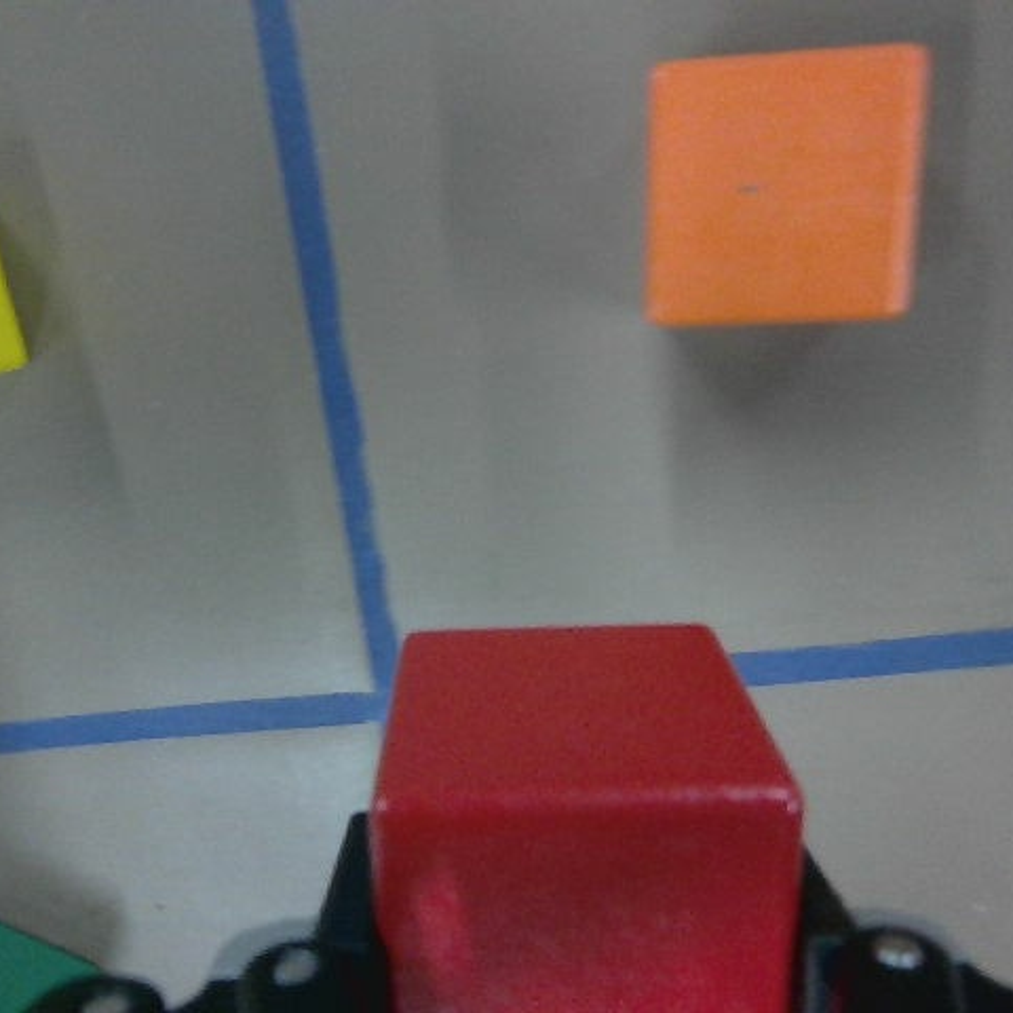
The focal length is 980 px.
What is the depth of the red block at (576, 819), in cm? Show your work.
Physical size ≈ 4.9 cm
Endpoints: (372, 819), (800, 819)
Size in the image = 800 - 372 = 428 px
Depth = focal length · physical size / size in the image = 980 · 4.9 / 428 = 11.2 cm
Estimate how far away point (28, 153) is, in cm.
25.6
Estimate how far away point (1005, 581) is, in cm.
24.2
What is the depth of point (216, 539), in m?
0.275
